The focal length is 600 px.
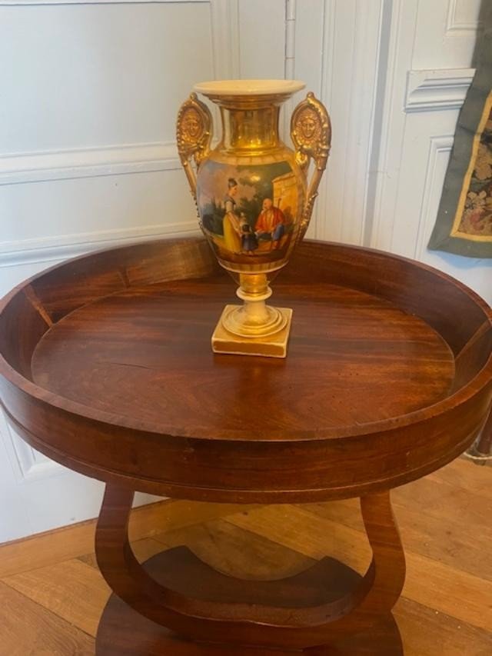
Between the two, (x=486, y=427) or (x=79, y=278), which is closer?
(x=79, y=278)

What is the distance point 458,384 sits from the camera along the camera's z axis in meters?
0.68

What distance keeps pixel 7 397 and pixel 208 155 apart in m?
0.35

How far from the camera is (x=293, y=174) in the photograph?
0.67m

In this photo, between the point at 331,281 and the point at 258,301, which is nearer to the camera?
the point at 258,301

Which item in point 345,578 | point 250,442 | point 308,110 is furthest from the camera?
point 345,578

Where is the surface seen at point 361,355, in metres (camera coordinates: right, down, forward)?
(0.14, 0.03, 0.74)

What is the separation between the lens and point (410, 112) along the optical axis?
3.48 feet

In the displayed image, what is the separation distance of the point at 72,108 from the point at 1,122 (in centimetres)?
11

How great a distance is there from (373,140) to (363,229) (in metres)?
0.16

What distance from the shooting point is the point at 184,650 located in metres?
0.96

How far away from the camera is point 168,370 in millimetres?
719

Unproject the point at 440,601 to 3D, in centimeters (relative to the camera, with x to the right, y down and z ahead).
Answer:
(35, 49, 107)

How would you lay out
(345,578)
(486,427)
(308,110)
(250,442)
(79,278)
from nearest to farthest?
(250,442), (308,110), (79,278), (345,578), (486,427)

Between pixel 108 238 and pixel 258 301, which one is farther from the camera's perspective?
pixel 108 238

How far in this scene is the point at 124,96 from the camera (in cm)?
94

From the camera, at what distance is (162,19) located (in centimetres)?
91

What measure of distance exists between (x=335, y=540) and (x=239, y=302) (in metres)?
0.58

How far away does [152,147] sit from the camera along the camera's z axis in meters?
0.99

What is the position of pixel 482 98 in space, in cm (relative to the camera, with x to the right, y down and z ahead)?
(42, -41, 106)

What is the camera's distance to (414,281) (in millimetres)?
855

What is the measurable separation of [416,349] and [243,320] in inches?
8.8

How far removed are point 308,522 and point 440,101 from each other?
0.85 metres
